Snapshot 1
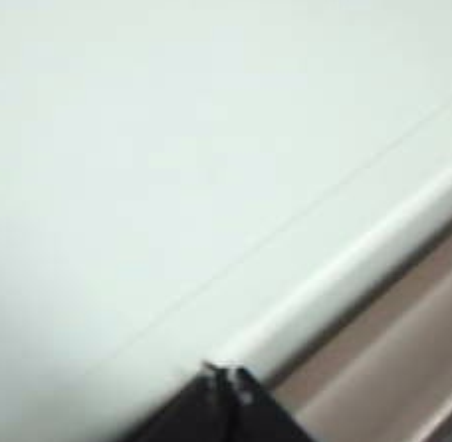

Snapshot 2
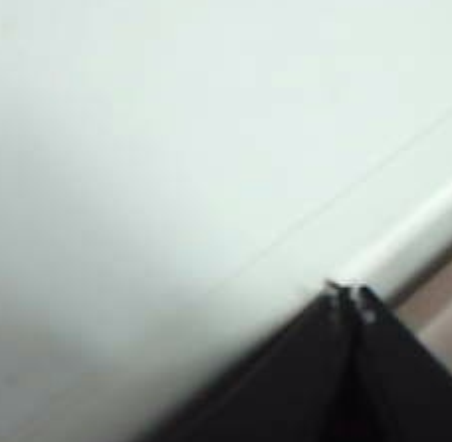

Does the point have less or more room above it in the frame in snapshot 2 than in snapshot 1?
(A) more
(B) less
B
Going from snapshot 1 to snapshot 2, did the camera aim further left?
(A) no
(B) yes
B
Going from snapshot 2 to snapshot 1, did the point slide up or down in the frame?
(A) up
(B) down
B
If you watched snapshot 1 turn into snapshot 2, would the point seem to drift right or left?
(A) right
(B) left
A
